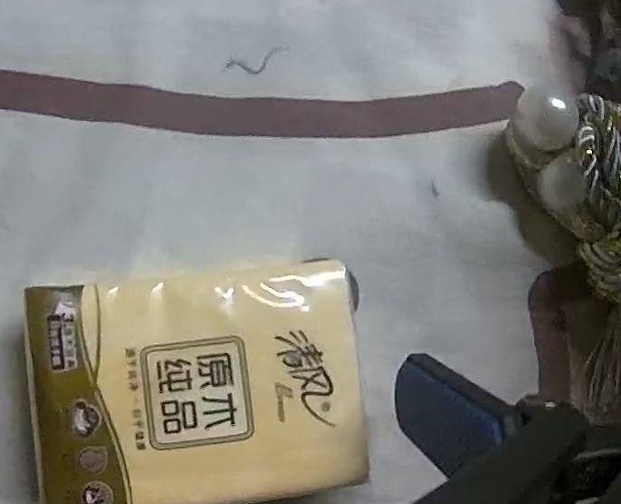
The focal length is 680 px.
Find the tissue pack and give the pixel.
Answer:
(192, 390)

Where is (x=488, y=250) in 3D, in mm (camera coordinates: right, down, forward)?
(53, 0, 197)

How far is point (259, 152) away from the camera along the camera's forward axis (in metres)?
0.182

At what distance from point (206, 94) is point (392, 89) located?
55 mm

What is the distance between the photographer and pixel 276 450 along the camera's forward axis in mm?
147

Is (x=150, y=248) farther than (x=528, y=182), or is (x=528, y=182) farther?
(x=528, y=182)

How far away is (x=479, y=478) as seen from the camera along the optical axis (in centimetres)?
8.2

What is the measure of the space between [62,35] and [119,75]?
0.021 metres

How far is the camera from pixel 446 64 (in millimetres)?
201

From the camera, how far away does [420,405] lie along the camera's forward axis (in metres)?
0.140

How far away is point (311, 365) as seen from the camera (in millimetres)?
152

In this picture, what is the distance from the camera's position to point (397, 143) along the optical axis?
193 millimetres

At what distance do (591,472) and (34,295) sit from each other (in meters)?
0.116

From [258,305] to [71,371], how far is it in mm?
44

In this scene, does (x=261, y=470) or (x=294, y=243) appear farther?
(x=294, y=243)

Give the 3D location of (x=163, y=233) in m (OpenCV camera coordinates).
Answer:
(-0.038, -0.005, 0.172)

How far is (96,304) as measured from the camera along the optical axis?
141 mm

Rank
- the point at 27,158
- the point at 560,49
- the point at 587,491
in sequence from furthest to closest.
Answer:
the point at 560,49, the point at 27,158, the point at 587,491
